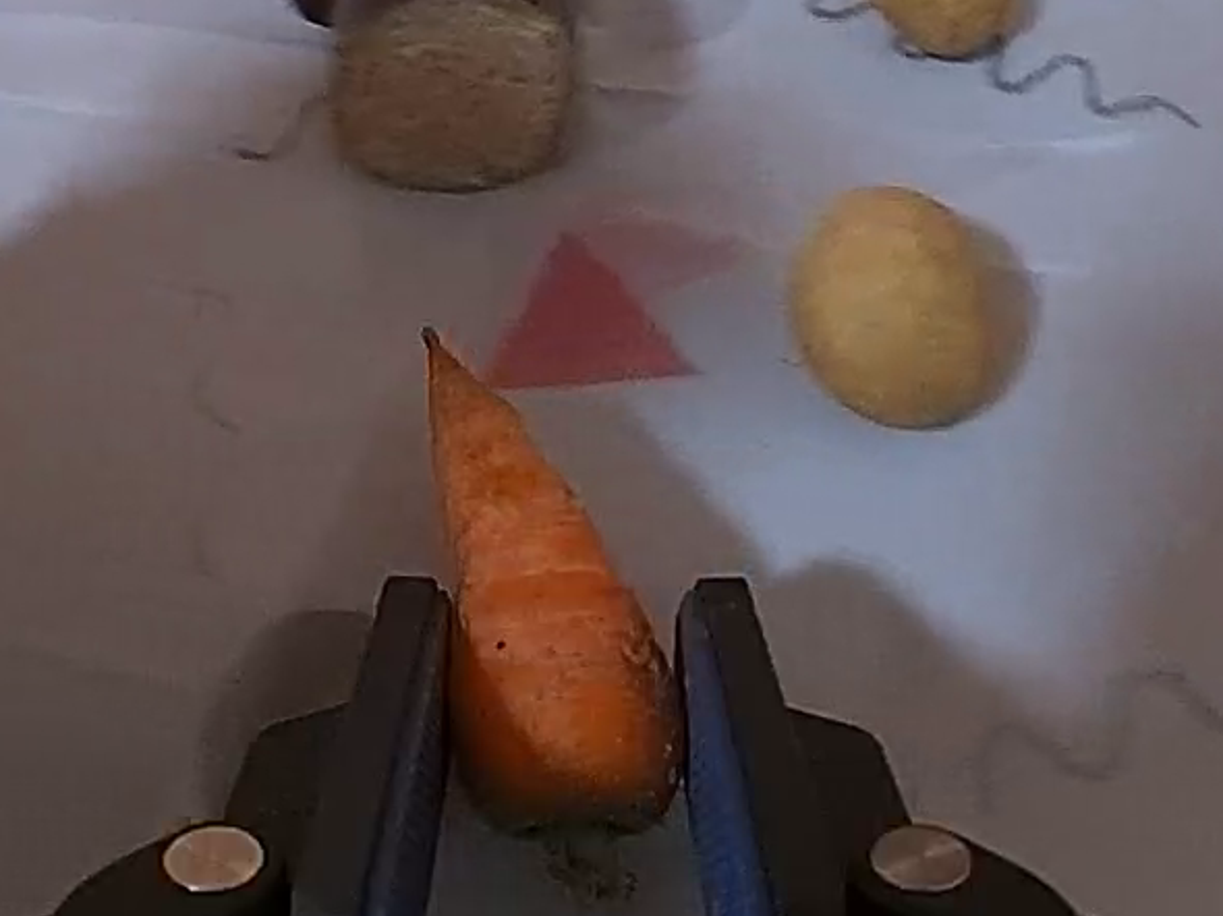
Ignoring the half of the frame that the small tan round fruit located at x=894, y=309 is in, which half remains to look at, right or left? left
Which half of the frame is the worse place to drop a tool that must not touch the small tan round fruit located at x=894, y=309, left or right? right
